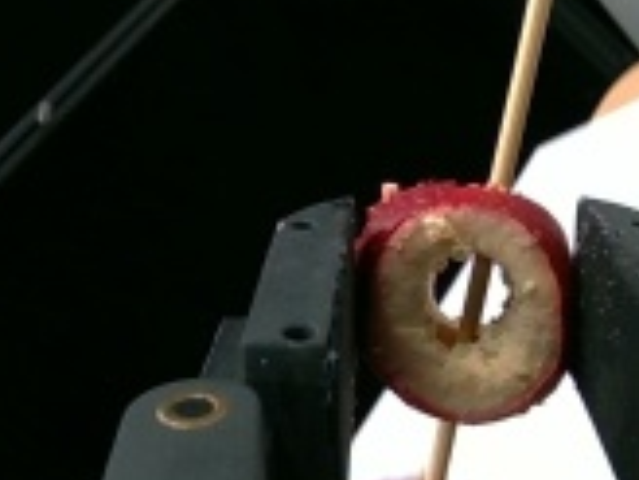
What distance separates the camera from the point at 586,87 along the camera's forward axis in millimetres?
1548

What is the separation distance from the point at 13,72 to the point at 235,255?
1.409 feet

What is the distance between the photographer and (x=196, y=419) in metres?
0.068

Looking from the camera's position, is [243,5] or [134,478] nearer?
[134,478]

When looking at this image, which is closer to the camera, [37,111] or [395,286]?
[395,286]

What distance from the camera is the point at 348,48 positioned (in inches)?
59.51

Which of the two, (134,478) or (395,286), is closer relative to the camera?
(134,478)

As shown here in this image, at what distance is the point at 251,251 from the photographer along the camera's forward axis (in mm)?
1393

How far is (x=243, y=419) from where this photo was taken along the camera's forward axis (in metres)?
0.069

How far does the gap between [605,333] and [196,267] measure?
1287mm

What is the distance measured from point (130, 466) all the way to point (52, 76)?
1330 mm

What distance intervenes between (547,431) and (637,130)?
0.222 metres

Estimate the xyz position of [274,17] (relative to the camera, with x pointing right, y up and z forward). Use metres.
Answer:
(-0.074, 0.385, 1.470)

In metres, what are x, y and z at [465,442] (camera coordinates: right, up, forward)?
(0.069, -0.094, 0.392)

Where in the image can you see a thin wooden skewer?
(531,1)

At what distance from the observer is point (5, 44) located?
4.239 ft

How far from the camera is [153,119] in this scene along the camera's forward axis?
4.475ft

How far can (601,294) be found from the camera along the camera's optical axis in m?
0.089
